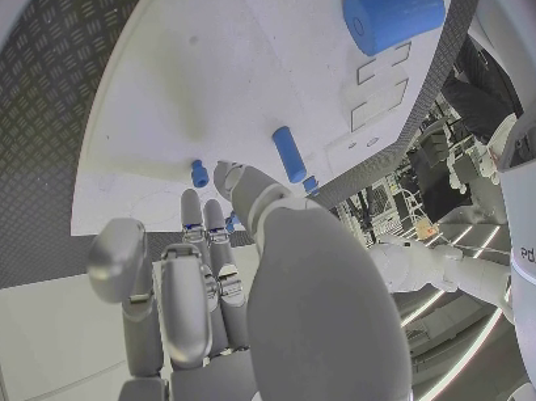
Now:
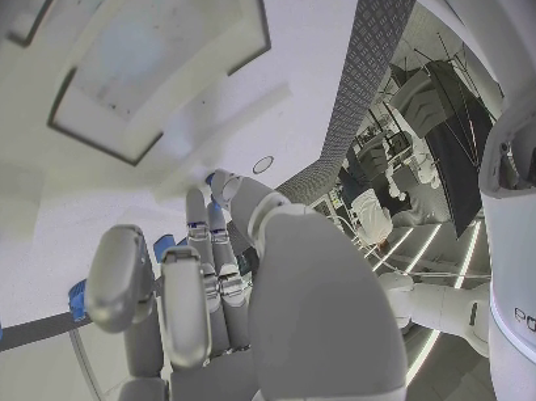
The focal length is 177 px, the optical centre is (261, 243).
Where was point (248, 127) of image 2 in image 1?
[379, 109]
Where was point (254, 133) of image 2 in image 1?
[380, 112]
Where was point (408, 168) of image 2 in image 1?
[469, 159]
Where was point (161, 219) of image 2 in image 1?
[316, 156]
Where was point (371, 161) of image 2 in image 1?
[432, 147]
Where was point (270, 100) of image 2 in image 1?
[392, 96]
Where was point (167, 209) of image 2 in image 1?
[323, 148]
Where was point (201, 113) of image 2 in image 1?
[370, 98]
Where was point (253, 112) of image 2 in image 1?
[385, 101]
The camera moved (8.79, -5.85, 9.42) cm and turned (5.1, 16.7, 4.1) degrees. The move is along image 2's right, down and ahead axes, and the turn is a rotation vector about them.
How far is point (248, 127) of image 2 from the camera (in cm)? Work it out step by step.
Match in image 1: (379, 109)
Lens distortion: too large to triangulate
Depth ≈ 10.8 cm
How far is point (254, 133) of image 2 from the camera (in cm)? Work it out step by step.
Match in image 1: (380, 112)
Lens distortion: too large to triangulate
Depth ≈ 11.7 cm
